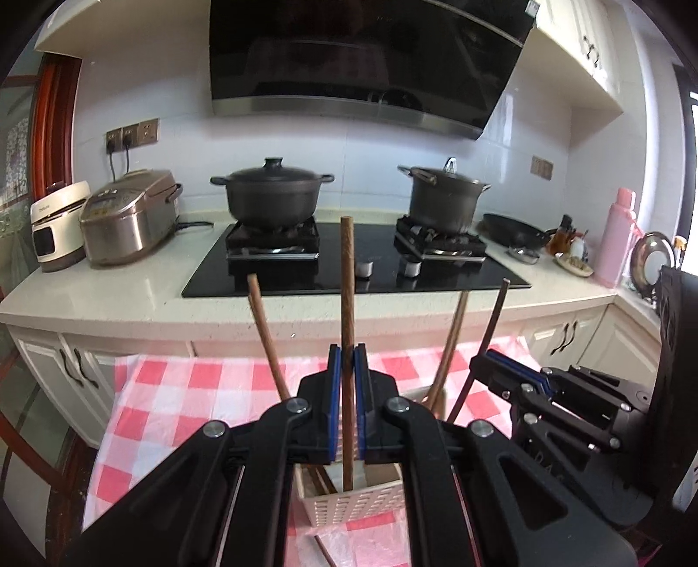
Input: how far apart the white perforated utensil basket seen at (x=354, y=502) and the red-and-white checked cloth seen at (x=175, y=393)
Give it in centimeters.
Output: 34 cm
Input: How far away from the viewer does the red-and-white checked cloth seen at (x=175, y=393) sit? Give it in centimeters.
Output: 35 cm
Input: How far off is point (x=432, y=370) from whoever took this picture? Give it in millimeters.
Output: 454 mm
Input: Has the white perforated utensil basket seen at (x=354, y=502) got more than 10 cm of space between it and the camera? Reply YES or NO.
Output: YES
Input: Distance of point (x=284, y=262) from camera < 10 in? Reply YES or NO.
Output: NO
